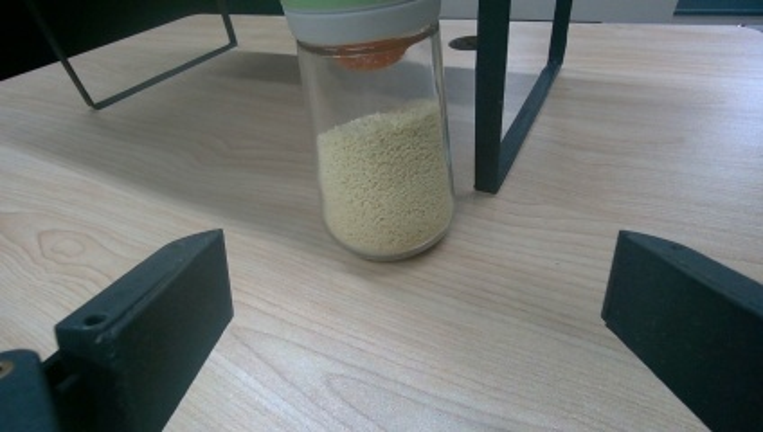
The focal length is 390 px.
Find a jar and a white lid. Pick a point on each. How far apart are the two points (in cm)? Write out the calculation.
Jar: pixel (371, 67), depth ≈ 13.0 cm
White lid: pixel (321, 27), depth ≈ 12.1 cm
Difference in the image plane ≈ 1.8 cm
Depth difference = 13.0 − 12.1 = 0.9 cm
Total distance = √(difference in the image plane² + depth difference²) = √(1.8² + 0.9²) = 2.0 cm
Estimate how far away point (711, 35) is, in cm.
36.1
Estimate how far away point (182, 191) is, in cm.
25.1
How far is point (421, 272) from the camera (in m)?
0.179
